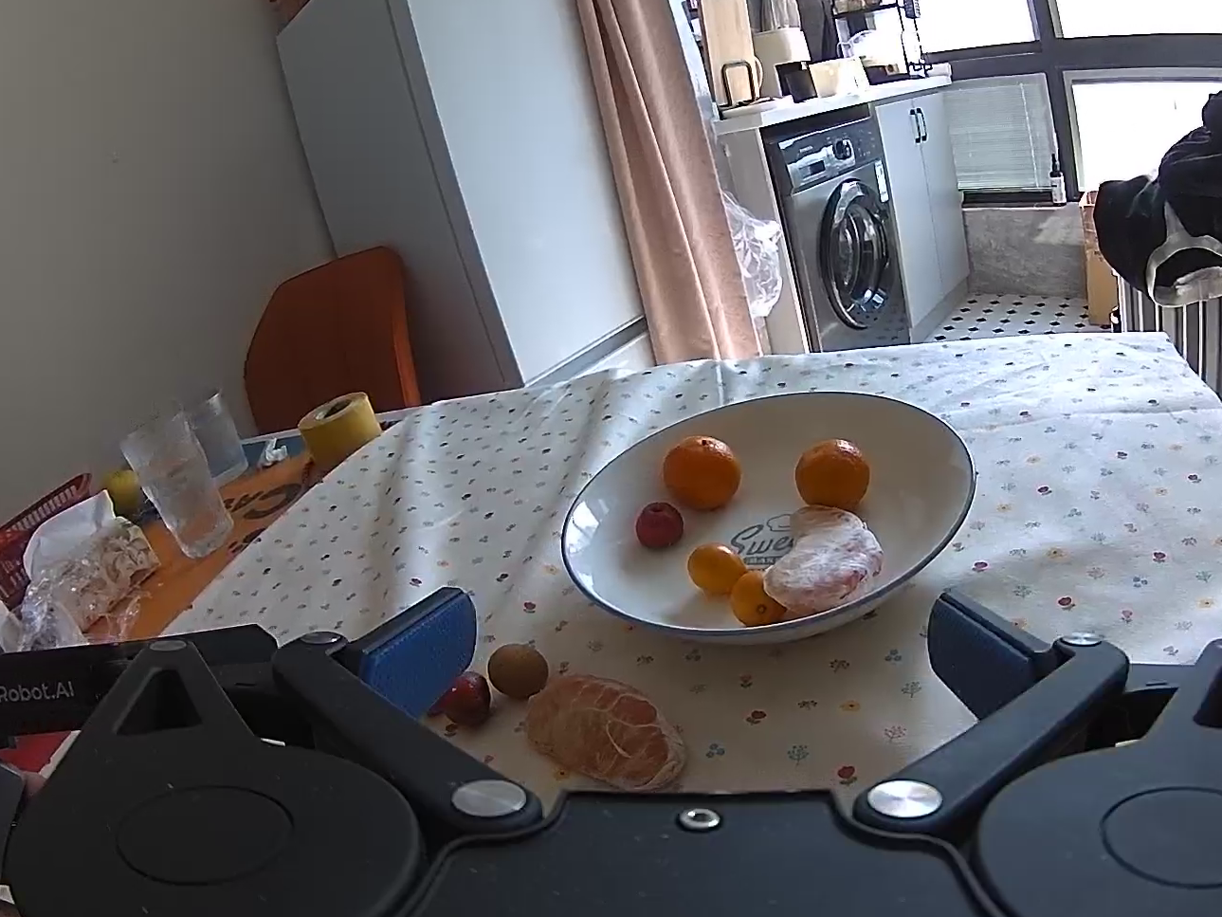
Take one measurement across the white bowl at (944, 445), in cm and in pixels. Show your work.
Real span ≈ 20.1 cm
Opposite edges: (563, 561), (975, 479)
Span in pixels = √((975 − 563)² + (561 − 479)²) = 420 px
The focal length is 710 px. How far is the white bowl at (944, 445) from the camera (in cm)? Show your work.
Depth = focal length × real span ÷ span in pixels = 710 × 20.1 ÷ 420 = 34.0 cm
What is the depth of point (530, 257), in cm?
118.4
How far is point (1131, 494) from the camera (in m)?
0.32
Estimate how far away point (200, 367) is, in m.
1.20
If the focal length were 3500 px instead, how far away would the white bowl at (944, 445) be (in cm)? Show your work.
Depth = focal length × real span ÷ span in pixels = 3500 × 20.1 ÷ 420 = 167.5 cm
